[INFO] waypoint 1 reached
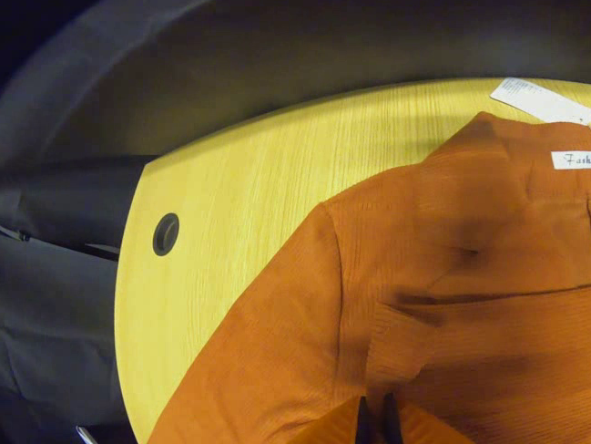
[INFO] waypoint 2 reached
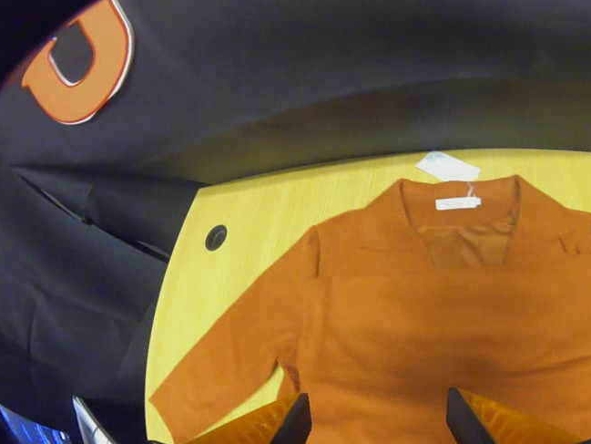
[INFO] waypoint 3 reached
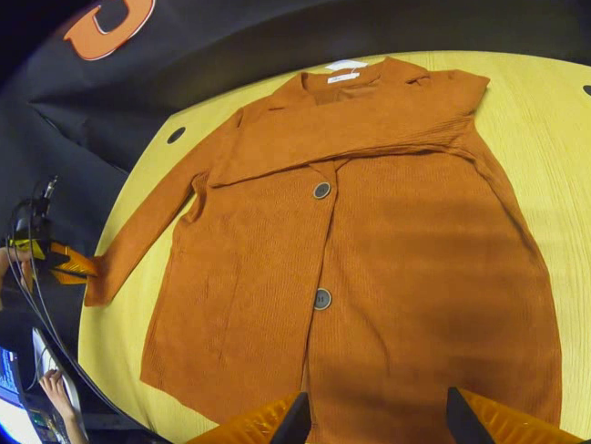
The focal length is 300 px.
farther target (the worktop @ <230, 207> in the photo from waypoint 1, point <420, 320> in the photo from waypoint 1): The worktop @ <230, 207> in the photo from waypoint 1.
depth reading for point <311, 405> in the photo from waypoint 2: 281 millimeters.
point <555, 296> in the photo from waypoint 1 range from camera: 113 millimeters.
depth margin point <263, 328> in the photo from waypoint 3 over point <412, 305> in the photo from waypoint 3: 51 millimeters.
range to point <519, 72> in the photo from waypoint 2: 184 millimeters.
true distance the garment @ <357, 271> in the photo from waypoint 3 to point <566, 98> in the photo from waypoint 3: 444 millimeters.
